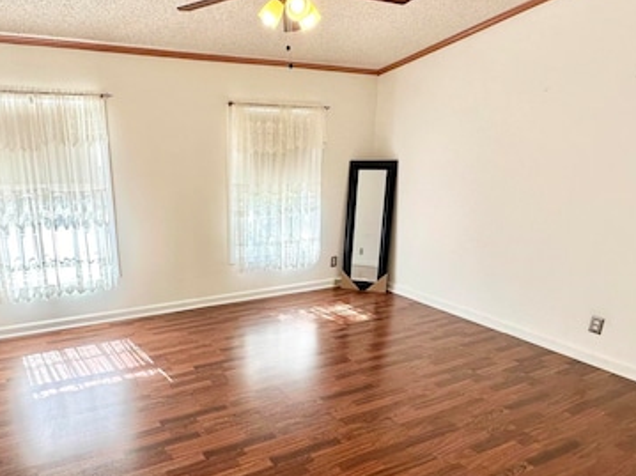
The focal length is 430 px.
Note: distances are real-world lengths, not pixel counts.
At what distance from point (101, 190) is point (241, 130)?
4.67ft

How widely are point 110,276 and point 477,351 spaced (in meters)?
3.07

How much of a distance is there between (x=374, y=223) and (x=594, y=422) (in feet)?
8.97

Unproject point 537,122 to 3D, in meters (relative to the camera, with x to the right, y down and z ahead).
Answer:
(1.52, -0.78, 3.55)

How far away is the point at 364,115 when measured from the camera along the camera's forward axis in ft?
16.3

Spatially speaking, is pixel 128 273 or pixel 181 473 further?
pixel 128 273

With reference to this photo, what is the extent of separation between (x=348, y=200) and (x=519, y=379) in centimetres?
261

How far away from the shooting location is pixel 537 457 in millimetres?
2113

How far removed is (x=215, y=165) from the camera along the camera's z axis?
4.06 m

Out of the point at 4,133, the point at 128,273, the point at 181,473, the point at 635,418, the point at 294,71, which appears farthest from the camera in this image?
the point at 294,71

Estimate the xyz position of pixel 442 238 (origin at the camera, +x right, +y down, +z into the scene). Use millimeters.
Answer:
(1104, 46, 4338)

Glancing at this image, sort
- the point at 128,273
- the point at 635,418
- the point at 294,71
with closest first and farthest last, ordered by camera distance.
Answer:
the point at 635,418, the point at 128,273, the point at 294,71

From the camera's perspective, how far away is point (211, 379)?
2661 mm

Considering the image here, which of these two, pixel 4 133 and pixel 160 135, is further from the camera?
pixel 160 135

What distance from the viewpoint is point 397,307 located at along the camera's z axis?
4.37m

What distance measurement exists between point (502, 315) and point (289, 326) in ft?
5.79

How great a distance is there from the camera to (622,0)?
3067 mm

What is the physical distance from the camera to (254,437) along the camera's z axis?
2.08 m

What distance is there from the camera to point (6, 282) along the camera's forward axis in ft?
10.1

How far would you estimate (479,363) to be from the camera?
3.14 m

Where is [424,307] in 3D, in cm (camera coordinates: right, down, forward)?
(98, 72, 440)

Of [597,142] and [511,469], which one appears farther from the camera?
[597,142]

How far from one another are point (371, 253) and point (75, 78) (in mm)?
3228
